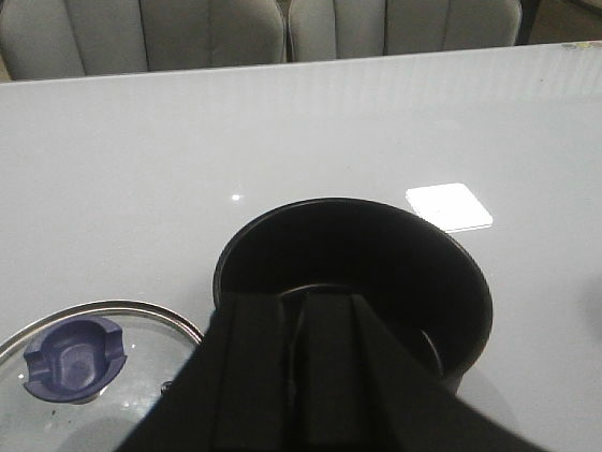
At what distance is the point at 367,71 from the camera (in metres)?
0.804

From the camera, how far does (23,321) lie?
16.20 inches

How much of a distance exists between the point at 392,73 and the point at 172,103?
0.335 meters

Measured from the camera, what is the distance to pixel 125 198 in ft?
1.760

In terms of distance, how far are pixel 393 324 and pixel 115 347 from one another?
0.668 feet

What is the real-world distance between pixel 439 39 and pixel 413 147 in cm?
58.8

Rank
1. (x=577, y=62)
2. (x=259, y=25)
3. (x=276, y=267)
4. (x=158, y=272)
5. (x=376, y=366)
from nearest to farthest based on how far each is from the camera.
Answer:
(x=376, y=366)
(x=276, y=267)
(x=158, y=272)
(x=577, y=62)
(x=259, y=25)

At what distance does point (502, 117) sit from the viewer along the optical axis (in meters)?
0.702

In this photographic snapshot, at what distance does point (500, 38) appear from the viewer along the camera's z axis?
3.473 feet

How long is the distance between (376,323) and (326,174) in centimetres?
49.0

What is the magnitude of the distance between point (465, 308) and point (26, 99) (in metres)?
0.619

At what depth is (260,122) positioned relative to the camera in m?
0.669

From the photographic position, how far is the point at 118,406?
35.9 centimetres

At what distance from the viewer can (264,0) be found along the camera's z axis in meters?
0.948

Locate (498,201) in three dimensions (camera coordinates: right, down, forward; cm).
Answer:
(20.6, -2.6, 55.8)

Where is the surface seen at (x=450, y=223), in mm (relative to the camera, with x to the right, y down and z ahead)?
(147, -2, 525)

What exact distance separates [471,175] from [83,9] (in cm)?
73.6

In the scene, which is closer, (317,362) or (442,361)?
(317,362)

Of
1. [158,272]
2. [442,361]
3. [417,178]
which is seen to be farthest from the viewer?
[417,178]

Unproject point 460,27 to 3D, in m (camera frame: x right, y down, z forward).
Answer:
(0.328, -0.408, 1.088)

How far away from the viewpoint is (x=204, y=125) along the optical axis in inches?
25.92

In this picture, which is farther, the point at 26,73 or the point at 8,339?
the point at 26,73

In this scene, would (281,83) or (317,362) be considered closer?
(317,362)
